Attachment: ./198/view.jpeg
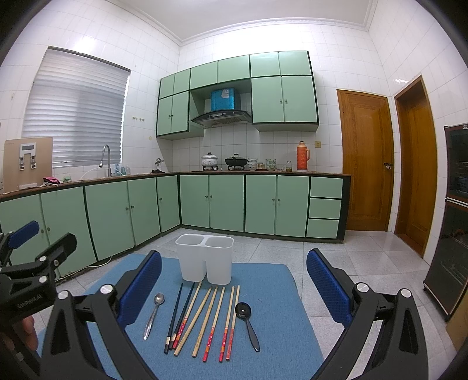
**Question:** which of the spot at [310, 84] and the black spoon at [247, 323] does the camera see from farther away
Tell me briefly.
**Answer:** My answer is the spot at [310, 84].

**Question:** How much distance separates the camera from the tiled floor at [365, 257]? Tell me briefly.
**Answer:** It's about 139cm away.

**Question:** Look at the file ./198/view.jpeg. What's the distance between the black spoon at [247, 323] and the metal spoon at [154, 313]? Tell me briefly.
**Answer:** The distance is about 21cm.

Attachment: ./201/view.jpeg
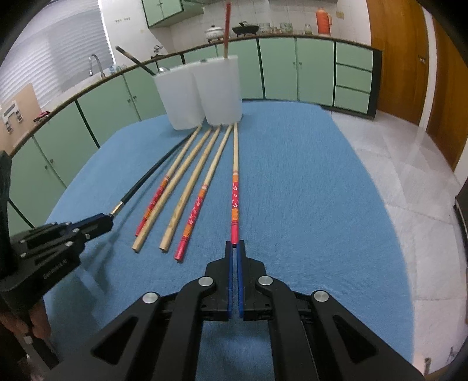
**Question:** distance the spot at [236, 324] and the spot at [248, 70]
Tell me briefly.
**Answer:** My estimate is 201cm.

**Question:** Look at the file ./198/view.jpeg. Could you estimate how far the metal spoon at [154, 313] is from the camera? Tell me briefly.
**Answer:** The depth is 32cm.

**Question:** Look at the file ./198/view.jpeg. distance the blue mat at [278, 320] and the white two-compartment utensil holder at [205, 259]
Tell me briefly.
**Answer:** 24cm

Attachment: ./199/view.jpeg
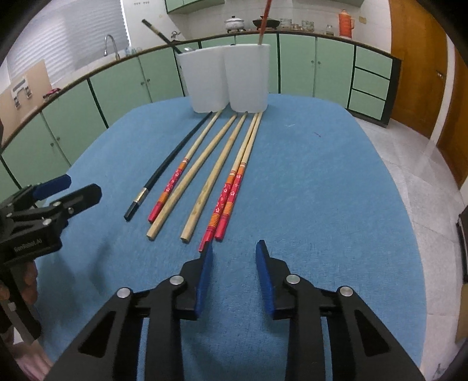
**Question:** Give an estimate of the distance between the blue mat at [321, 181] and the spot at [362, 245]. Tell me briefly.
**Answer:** approx 8cm

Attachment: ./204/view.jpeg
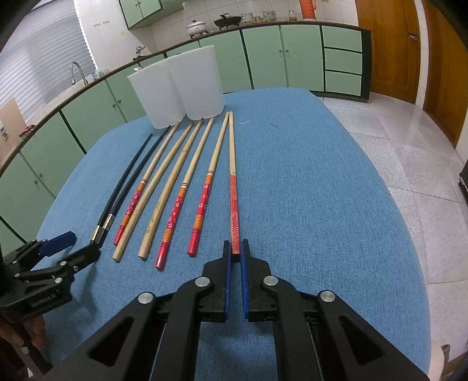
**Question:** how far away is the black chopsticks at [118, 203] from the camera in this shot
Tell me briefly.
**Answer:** The black chopsticks at [118, 203] sit about 19cm away.

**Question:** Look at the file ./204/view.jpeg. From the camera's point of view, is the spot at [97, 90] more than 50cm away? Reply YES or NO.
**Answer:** YES

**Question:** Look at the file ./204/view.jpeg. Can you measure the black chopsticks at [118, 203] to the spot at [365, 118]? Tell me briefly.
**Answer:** About 164cm apart.

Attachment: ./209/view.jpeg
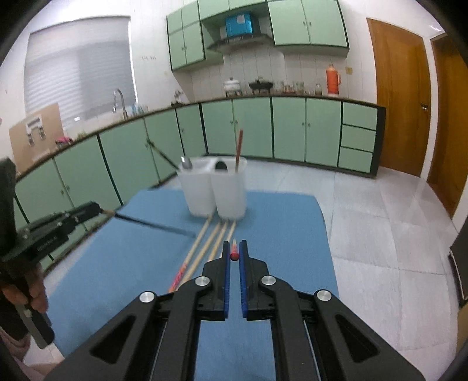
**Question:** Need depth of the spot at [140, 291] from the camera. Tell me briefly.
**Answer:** 26cm.

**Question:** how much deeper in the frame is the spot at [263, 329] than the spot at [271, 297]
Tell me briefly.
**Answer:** Around 13cm deeper.

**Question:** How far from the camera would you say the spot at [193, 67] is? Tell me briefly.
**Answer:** It's roughly 210cm from the lens.

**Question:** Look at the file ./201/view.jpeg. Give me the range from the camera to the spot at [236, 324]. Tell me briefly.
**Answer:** I'd say 10cm.

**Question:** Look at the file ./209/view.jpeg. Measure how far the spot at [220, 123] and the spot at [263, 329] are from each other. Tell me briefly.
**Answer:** Best guess: 220cm.

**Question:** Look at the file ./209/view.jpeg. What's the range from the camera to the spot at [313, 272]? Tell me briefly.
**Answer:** Maybe 27cm.

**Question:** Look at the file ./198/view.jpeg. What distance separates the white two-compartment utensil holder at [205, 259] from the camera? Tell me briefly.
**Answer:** The depth is 45cm.

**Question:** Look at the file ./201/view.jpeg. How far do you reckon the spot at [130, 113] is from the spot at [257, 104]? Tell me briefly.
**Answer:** They're about 146cm apart.

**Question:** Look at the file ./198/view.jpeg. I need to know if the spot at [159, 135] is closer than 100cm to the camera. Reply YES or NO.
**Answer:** NO

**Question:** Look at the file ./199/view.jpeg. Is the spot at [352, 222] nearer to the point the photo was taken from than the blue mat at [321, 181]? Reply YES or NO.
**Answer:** YES

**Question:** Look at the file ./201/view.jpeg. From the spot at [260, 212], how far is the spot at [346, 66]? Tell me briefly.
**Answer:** My estimate is 180cm.

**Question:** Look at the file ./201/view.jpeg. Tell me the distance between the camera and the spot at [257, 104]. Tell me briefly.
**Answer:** About 37cm from the camera.

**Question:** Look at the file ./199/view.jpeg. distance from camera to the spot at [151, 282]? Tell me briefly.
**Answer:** The spot at [151, 282] sits about 12cm away.

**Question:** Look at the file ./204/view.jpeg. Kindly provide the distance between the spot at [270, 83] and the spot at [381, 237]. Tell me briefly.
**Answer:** Around 189cm, point to point.

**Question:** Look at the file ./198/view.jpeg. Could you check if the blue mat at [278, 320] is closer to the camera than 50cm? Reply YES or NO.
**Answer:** YES

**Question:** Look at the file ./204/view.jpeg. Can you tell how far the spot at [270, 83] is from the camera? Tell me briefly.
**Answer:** Close to 161cm.

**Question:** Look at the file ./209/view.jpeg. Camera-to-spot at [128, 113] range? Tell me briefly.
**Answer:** I'd estimate 171cm.

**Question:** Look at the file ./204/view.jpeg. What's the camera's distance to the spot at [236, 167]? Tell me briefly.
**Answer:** Approximately 19cm.

